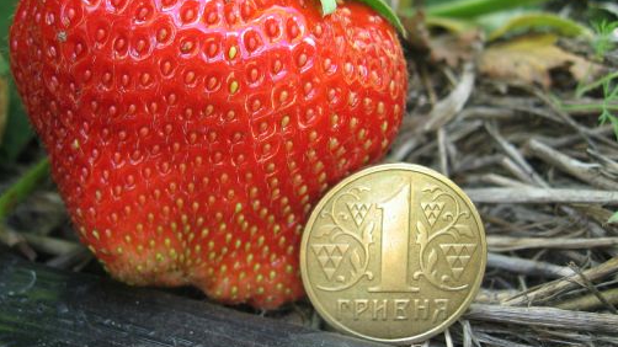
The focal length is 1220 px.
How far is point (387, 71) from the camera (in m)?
0.175
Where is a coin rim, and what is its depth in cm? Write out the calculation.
Pixel: (352, 180)
Edge pixels: (300, 249), (485, 256)
Size in the image = √((485 - 300)² + (256 - 249)²) = 185 px
Real size ≈ 2.6 cm
Depth = focal length · real size / size in the image = 1220 · 2.6 / 185 = 17.1 cm
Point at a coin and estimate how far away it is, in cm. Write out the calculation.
Pixel: (394, 255)
Edge pixels: (305, 287), (480, 220)
Size in the image = √((480 - 305)² + (287 - 220)²) = 187 px
Real size ≈ 2.7 cm
Depth = focal length · real size / size in the image = 1220 · 2.7 / 187 = 17.6 cm
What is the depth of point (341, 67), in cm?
16.9
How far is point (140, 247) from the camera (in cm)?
17.3
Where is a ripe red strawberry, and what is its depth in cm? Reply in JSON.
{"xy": [198, 106], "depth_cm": 16.6}
